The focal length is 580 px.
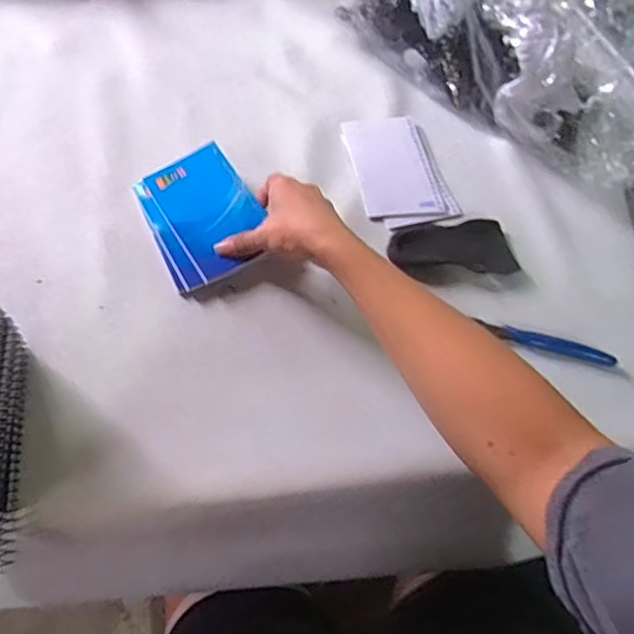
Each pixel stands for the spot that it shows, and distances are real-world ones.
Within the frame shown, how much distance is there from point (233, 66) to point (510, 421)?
49.4cm

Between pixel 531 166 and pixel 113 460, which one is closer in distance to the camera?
pixel 113 460

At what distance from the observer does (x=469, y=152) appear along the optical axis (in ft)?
2.110

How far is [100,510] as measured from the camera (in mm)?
419

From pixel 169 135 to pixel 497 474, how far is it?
0.443 metres

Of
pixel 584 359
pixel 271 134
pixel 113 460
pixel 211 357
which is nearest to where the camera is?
pixel 113 460

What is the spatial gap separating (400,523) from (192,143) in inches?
16.00

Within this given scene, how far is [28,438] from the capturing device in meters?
0.425

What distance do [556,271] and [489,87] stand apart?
0.198 m

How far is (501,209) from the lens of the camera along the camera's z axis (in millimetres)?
622

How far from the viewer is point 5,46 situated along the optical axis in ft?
1.921

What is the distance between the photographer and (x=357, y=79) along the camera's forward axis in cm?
65.1

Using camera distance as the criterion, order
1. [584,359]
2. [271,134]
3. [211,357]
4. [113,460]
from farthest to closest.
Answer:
[271,134] > [584,359] > [211,357] > [113,460]

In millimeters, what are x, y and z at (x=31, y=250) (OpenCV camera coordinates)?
(-260, -61, 498)

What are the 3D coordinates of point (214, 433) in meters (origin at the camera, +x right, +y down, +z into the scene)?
(-0.081, 0.087, 0.458)

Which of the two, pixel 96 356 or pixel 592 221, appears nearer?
pixel 96 356

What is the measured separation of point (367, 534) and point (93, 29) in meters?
0.602

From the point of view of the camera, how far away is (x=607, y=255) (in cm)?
60.0

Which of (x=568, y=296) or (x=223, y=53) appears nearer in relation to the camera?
(x=568, y=296)

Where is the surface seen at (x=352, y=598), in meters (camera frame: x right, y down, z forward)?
(0.028, 0.270, 0.628)

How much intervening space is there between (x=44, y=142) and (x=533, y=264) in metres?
0.498

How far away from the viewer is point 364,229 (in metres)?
0.570

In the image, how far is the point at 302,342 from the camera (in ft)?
1.652
